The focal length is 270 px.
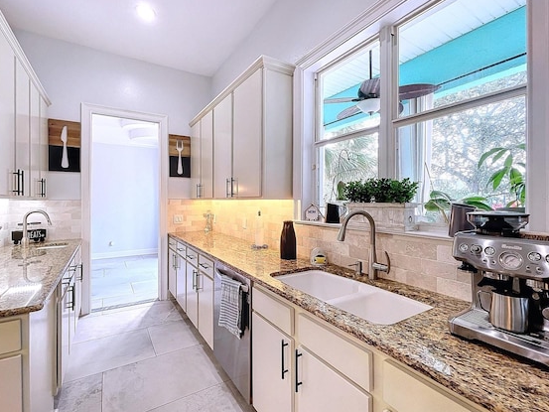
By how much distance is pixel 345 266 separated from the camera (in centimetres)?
183

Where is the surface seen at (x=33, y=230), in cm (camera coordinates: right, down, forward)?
(-255, 26, 279)

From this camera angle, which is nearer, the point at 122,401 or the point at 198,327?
the point at 122,401

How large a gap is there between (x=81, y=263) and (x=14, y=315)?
2.18 metres

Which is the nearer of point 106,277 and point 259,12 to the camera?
point 259,12

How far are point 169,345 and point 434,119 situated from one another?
275 cm

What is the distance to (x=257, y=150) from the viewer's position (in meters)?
2.17

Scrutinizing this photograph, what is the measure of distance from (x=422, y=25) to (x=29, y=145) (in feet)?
9.88

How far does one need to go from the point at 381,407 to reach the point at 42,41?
4.23 metres

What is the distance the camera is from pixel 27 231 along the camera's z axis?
2.65m

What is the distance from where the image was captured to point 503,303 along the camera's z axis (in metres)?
0.85

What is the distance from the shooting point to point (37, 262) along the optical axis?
1.95 m

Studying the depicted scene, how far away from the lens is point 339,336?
108 centimetres

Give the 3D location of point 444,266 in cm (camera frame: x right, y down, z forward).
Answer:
(78, 28, 131)

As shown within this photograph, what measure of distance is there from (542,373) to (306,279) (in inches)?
45.6

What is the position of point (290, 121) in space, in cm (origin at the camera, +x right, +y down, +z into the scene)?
(13, -70, 226)

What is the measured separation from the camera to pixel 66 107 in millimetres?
2970

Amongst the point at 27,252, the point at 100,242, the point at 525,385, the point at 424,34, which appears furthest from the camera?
the point at 100,242

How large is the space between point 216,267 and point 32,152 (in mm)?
1940

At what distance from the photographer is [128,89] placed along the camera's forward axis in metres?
3.31

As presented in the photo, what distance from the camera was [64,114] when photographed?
296 cm

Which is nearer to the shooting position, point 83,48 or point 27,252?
point 27,252

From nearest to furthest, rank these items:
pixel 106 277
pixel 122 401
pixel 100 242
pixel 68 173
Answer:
pixel 122 401 → pixel 68 173 → pixel 106 277 → pixel 100 242
